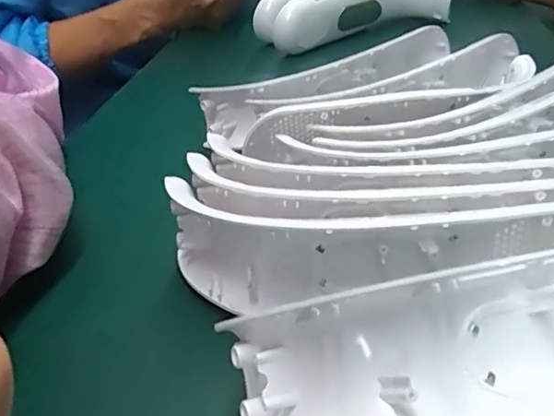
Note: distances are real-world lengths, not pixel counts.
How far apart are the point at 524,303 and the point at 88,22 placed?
587mm

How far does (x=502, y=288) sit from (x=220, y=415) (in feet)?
0.445

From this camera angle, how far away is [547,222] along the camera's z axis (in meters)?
0.200

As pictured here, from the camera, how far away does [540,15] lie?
0.605 m

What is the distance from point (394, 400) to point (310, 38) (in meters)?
0.430

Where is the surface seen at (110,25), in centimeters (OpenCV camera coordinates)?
(-19.2, -21.1, 62.2)

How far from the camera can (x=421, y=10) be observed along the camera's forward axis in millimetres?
582

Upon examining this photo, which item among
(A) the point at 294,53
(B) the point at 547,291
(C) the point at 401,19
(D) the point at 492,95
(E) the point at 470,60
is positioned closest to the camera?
(B) the point at 547,291

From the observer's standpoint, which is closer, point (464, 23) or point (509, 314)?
point (509, 314)

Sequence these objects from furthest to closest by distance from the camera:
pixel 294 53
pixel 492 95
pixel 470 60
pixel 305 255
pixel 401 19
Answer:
1. pixel 401 19
2. pixel 294 53
3. pixel 470 60
4. pixel 492 95
5. pixel 305 255

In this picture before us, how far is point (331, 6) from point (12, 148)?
368 millimetres

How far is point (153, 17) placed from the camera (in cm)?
60.9

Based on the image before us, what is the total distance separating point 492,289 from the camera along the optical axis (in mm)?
175

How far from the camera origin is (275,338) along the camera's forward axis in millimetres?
184

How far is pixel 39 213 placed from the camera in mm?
258

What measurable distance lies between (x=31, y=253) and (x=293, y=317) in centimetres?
14.2

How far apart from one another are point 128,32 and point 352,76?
0.369 meters

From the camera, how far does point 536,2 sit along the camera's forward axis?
600 mm

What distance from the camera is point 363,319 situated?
17.0 centimetres

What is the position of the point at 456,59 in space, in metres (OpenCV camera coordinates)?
(0.114, -0.094, 0.340)

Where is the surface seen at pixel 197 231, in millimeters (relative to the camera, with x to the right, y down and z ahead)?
(-36, 11, 250)

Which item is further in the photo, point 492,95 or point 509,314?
point 492,95
